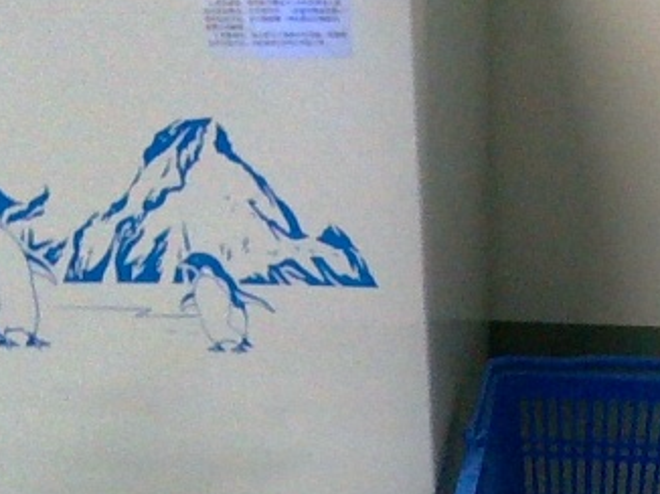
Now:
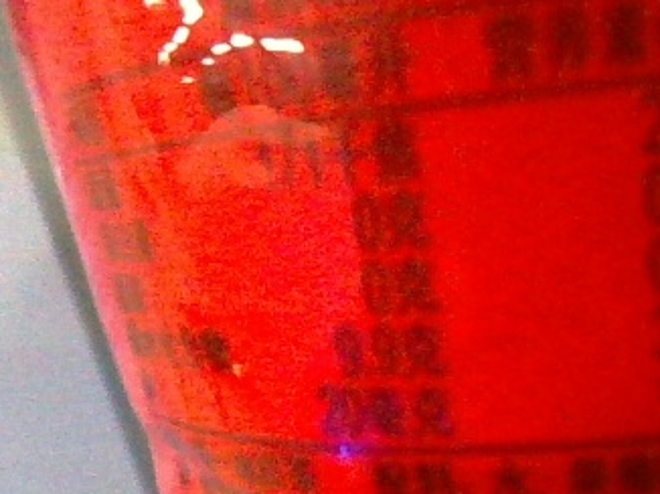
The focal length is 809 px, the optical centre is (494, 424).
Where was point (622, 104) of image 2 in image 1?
out of view
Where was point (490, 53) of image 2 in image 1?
out of view
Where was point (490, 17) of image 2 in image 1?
out of view
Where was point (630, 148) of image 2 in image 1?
out of view
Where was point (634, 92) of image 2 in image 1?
out of view
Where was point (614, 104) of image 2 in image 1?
out of view
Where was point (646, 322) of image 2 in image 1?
out of view
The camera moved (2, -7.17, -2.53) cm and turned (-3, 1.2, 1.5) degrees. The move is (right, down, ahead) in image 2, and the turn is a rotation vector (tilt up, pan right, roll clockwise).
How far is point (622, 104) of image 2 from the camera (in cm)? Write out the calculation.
In image 1: out of view, so can't triangulate
Depth ≈ 4.9 cm
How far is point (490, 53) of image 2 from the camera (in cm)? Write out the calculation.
In image 1: out of view, so can't triangulate
Depth ≈ 4.8 cm
